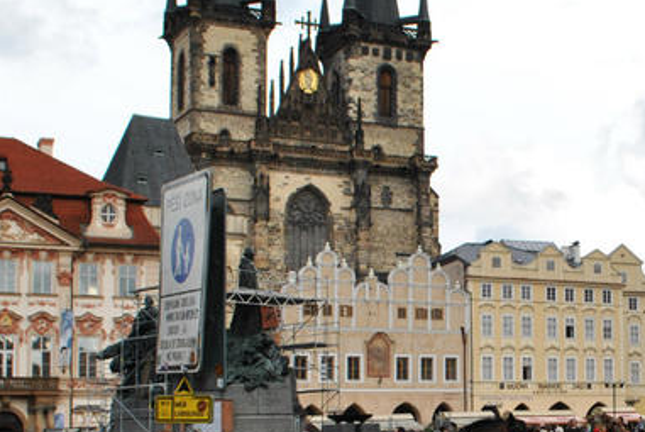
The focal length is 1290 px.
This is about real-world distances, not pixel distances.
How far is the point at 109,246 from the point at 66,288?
2624 millimetres

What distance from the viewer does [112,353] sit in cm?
3344

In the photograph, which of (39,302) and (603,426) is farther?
(39,302)

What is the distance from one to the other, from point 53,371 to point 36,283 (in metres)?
3.86

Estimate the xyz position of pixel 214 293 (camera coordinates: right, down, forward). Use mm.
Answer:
(-823, 602, 10107)

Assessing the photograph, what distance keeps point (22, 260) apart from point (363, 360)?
1929cm

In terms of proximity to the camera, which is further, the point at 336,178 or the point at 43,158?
the point at 336,178

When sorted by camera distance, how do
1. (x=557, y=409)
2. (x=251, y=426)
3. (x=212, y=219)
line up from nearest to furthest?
(x=212, y=219), (x=251, y=426), (x=557, y=409)

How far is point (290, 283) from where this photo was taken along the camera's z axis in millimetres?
69948

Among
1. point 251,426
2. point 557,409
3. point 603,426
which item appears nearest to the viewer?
point 251,426

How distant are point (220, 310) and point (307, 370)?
56863 mm

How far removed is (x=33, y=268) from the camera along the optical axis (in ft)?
189

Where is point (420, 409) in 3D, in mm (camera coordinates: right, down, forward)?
(5258, 10409, 69363)

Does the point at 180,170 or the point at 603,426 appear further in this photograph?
the point at 180,170

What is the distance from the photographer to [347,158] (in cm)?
8010

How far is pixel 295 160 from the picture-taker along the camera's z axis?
7898 centimetres

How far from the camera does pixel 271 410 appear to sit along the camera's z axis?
29.3m

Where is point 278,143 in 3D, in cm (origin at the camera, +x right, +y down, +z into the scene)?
(-256, -433, 7905)

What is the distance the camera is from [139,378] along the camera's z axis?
108ft

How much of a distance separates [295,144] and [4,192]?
957 inches

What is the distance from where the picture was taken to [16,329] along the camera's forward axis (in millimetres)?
57105

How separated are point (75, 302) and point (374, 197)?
26531 mm

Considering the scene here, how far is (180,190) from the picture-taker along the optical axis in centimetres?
968
